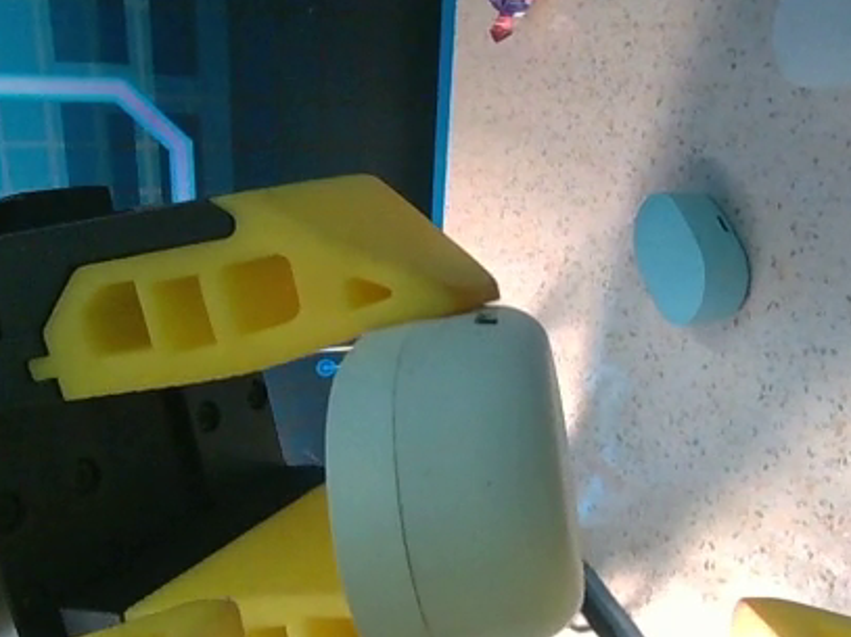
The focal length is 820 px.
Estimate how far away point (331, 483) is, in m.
0.097
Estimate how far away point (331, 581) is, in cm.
12.5
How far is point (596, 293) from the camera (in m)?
0.442
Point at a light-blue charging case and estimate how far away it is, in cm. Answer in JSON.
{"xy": [686, 245], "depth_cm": 31.8}
